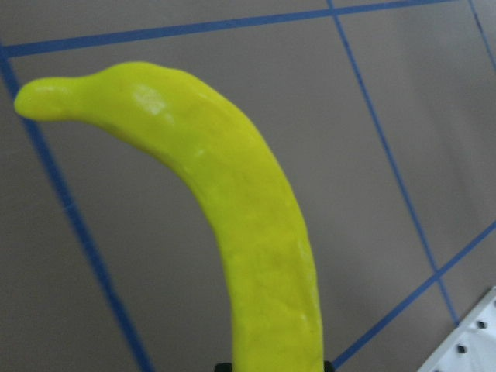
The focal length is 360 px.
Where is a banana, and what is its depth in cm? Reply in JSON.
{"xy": [156, 108], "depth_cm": 12.5}
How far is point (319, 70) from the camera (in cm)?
47.6
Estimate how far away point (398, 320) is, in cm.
48.2
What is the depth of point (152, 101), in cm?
12.5
